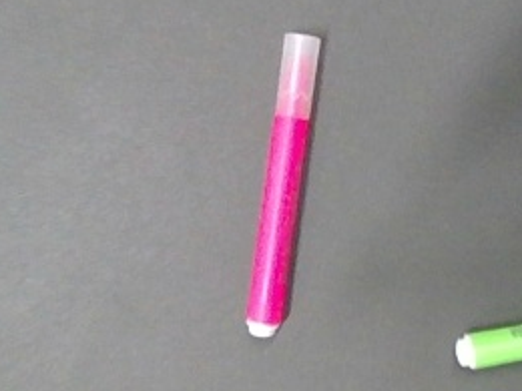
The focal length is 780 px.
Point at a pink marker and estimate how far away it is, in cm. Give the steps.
Location: (284, 185)
Edge pixels: (262, 338), (305, 34)
Size in the image = √((305 − 262)² + (338 − 34)²) = 307 px
Actual size ≈ 13.6 cm
Distance from the camera = focal length × actual size / size in the image = 780 × 13.6 / 307 = 34.6 cm
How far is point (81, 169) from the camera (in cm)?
34.9
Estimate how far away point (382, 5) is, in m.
0.339
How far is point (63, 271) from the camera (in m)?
0.355
